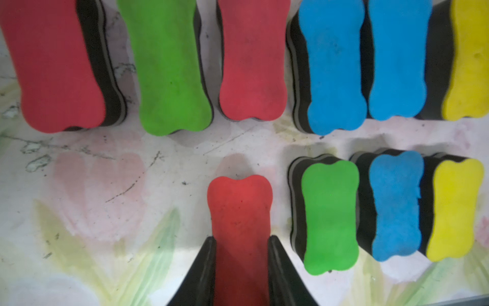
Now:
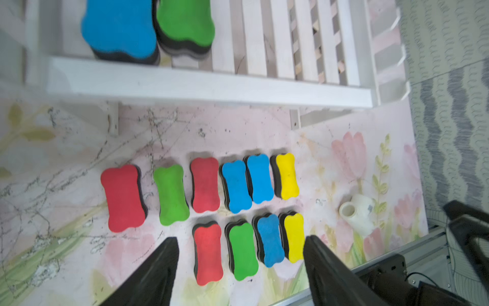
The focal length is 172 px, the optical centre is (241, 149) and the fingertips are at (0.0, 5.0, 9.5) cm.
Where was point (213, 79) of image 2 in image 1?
out of view
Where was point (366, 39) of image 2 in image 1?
out of view
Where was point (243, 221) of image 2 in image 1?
[332, 158]
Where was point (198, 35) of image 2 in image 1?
out of view
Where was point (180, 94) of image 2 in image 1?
out of view
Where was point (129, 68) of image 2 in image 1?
out of view
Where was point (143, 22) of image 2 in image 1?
out of view
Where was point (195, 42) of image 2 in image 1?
out of view
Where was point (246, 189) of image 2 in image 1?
[357, 76]
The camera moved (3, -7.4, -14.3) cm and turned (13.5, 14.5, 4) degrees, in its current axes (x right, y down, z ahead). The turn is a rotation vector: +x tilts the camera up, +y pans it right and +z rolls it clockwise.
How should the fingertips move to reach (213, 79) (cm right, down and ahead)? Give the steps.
Same point in image 1: out of view, so can't triangulate
Depth by eye ≈ 12.7 cm
Right of the camera ≈ -2.1 cm
Down from the camera ≈ -4.8 cm
From the fingertips = (right, down, depth) − fingertips = (-2.1, -4.8, 12.7) − (0.0, 5.0, 9.5) = (-2.1, -9.8, 3.2) cm
Would the fingertips close on that exact spot? no
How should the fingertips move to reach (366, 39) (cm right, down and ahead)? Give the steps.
Same point in image 1: out of view, so can't triangulate
Depth by eye ≈ 19.1 cm
Right of the camera ≈ 14.0 cm
Down from the camera ≈ -11.4 cm
From the fingertips = (right, down, depth) − fingertips = (14.0, -11.4, 19.1) − (0.0, 5.0, 9.5) = (14.0, -16.4, 9.6) cm
Would the fingertips close on that exact spot? no
